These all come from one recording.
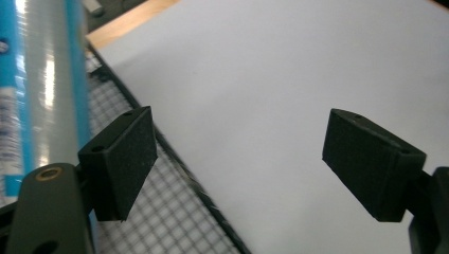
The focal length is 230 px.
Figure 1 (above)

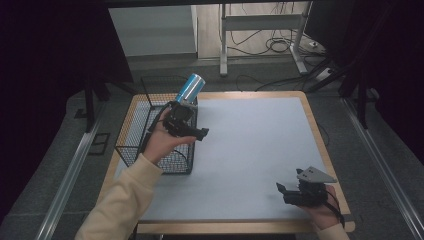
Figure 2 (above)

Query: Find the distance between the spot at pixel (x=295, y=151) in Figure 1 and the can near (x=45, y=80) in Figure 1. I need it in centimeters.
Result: 24.1 centimeters
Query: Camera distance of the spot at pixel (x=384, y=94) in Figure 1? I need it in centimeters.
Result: 29.4 centimeters
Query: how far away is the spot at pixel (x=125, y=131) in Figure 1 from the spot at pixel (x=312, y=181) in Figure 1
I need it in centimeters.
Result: 22.7 centimeters
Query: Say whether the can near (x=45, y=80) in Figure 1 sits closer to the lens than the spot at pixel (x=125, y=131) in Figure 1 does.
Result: no
